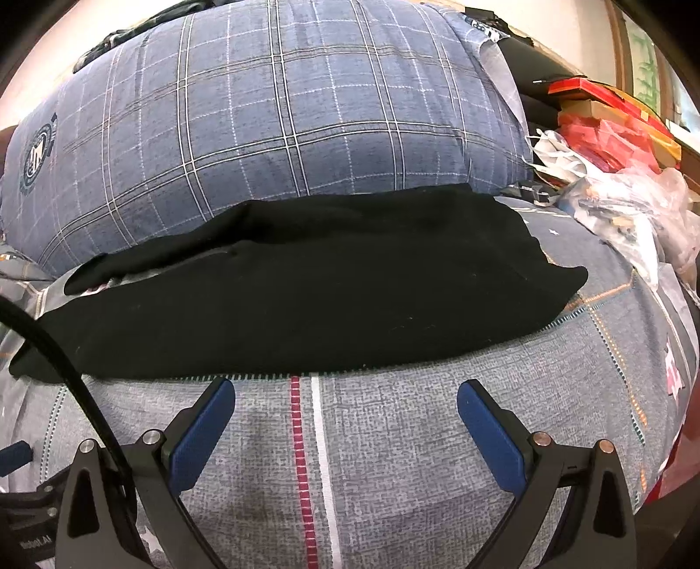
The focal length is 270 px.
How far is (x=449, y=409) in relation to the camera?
0.123m

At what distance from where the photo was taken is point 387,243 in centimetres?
21.3

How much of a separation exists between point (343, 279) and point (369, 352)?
0.060 m

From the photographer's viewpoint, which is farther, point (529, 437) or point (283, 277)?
point (283, 277)

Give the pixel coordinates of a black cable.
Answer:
(65, 359)

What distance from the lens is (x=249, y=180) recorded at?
356 millimetres

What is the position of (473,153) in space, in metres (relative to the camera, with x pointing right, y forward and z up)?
(0.235, 0.403, 0.273)

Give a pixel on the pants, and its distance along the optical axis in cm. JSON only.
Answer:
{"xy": [271, 110], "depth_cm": 31.8}

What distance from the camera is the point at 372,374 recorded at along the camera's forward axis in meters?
0.141

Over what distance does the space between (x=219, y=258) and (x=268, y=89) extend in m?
0.299

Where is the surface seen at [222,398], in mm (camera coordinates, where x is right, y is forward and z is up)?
(-51, 98, -40)

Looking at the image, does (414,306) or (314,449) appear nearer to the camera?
(314,449)

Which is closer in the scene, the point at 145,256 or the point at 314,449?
the point at 314,449

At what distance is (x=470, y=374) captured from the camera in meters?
0.136

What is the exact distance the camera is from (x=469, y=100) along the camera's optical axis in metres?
0.360

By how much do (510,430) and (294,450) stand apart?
94mm

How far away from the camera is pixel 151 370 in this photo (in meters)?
0.137

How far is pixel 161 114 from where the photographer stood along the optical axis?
27.2cm

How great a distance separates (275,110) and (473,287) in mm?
369
